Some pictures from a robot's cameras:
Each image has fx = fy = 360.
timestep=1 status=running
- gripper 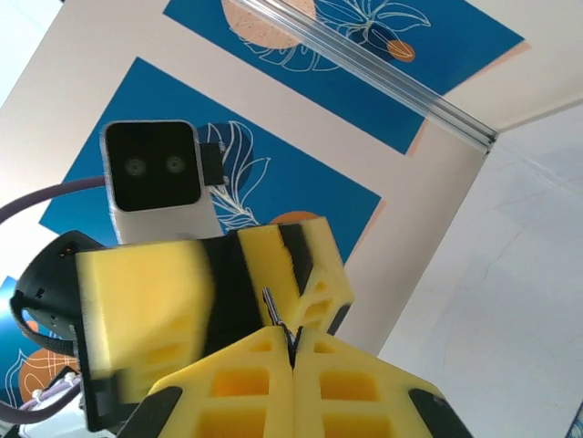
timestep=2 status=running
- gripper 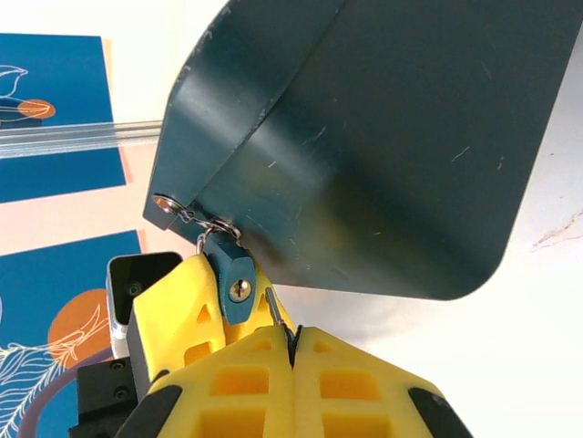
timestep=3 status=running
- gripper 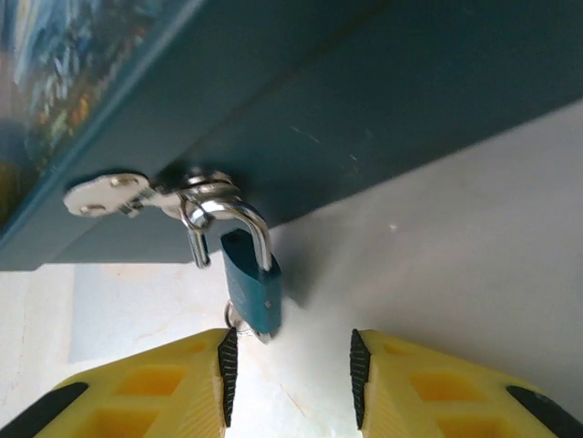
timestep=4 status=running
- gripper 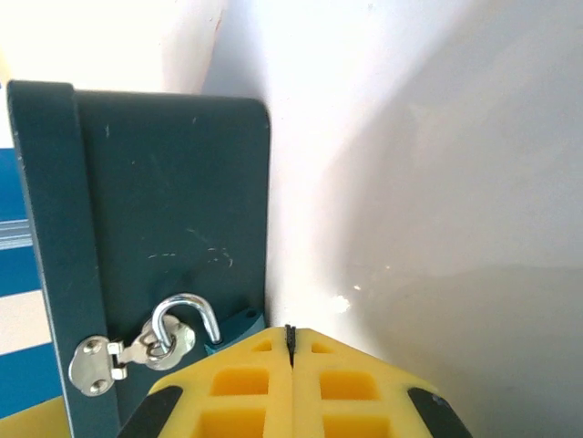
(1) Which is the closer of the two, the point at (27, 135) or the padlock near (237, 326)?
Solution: The point at (27, 135).
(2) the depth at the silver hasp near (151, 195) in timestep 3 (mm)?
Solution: 76 mm.
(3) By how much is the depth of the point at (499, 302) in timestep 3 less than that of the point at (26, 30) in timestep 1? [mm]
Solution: 744 mm.
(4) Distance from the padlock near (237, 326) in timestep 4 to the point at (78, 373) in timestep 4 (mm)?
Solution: 54 mm.
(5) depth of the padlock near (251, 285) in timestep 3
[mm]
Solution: 100 mm.
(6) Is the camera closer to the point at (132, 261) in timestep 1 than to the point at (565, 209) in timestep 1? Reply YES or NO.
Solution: YES.
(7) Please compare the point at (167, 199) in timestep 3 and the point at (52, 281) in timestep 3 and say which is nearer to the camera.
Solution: The point at (167, 199) in timestep 3.
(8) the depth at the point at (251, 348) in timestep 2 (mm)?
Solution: 78 mm.
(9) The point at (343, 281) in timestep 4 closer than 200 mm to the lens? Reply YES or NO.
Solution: YES.
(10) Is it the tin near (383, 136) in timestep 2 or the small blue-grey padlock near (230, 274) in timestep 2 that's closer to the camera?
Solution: The tin.
